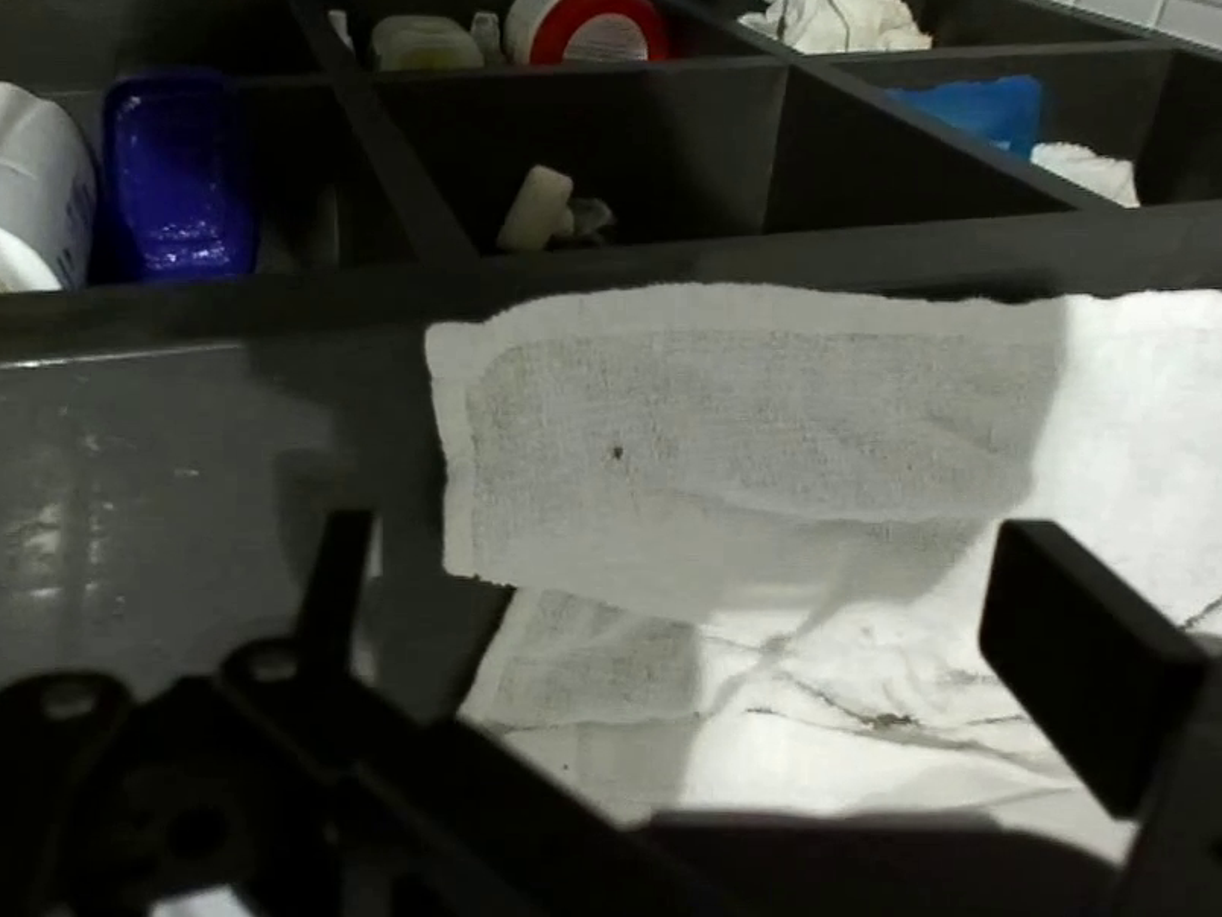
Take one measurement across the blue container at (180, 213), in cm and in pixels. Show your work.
Actual span ≈ 7.1 cm
Opposite edges: (102, 175), (250, 175)
Span in the image = 250 − 102 = 148 px
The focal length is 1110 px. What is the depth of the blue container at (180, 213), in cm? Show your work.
Distance from the camera = focal length × actual span ÷ span in the image = 1110 × 7.1 ÷ 148 = 53.2 cm
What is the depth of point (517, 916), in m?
0.077
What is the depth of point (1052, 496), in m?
0.393
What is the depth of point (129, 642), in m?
0.342
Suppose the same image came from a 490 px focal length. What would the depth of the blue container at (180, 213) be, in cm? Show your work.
Distance from the camera = focal length × actual span ÷ span in the image = 490 × 7.1 ÷ 148 = 23.5 cm
